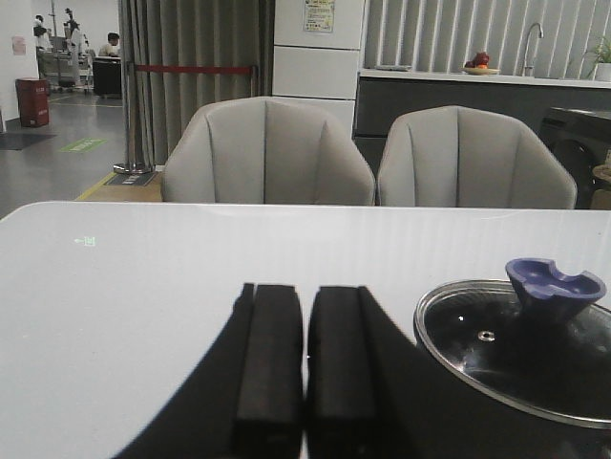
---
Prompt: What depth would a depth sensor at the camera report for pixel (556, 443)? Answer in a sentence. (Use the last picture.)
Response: Relative to the camera, pixel (556, 443) sits at a depth of 66 millimetres.

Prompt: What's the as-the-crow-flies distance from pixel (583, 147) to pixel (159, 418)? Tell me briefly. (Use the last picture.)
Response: The Euclidean distance from pixel (583, 147) to pixel (159, 418) measures 2337 millimetres.

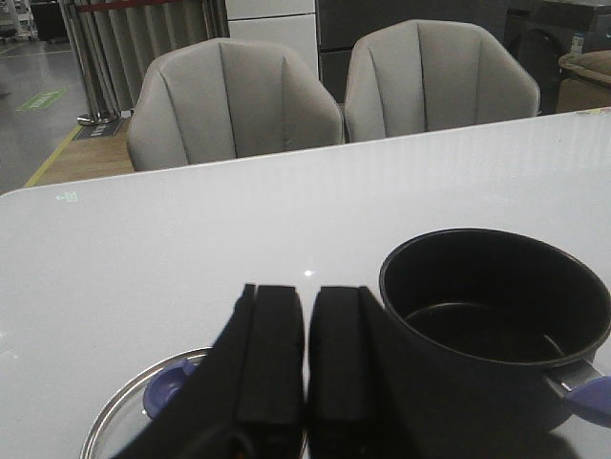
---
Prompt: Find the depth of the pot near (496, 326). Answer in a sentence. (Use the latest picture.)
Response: From where the picture was taken, the pot near (496, 326) is about 439 millimetres away.

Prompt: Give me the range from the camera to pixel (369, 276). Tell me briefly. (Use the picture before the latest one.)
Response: Pixel (369, 276) is at a depth of 616 millimetres.

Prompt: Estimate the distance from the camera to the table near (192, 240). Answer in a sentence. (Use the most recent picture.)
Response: The estimated depth of the table near (192, 240) from the camera is 639 millimetres.

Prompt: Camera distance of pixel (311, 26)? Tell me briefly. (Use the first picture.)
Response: The camera is separated from pixel (311, 26) by 3150 millimetres.

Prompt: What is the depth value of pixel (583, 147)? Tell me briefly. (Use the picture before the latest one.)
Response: By my estimate, pixel (583, 147) is 2038 millimetres from the camera.

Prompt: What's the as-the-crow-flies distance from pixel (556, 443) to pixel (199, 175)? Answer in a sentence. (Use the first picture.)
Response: A string stretched from pixel (556, 443) to pixel (199, 175) would measure 1059 millimetres.

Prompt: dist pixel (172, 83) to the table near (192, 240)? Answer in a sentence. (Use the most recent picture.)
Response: The Euclidean distance from pixel (172, 83) to the table near (192, 240) measures 577 millimetres.

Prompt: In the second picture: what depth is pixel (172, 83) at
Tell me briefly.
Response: Pixel (172, 83) is at a depth of 1086 millimetres.

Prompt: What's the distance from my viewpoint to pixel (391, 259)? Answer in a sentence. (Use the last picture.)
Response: The estimated depth of pixel (391, 259) from the camera is 412 millimetres.

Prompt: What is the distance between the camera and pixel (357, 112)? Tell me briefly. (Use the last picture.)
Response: The range from the camera to pixel (357, 112) is 1110 millimetres.

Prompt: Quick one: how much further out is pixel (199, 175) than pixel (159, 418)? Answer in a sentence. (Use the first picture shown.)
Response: The difference in camera distance, pixel (199, 175) minus pixel (159, 418), is 1016 millimetres.

